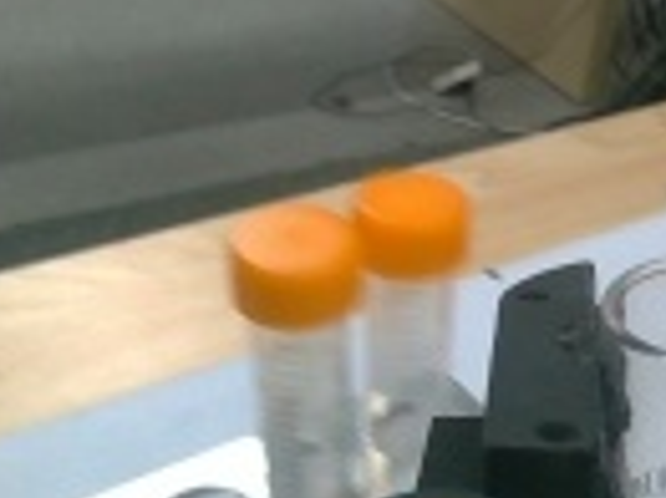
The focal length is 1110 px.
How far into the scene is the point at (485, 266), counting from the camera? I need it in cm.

43.8cm

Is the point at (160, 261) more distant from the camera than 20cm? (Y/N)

Y

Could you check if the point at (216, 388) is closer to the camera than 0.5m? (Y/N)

Y

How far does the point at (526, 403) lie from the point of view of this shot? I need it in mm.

83mm

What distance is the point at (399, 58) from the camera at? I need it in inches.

85.3in

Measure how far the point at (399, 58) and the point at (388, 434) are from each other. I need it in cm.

199.5cm

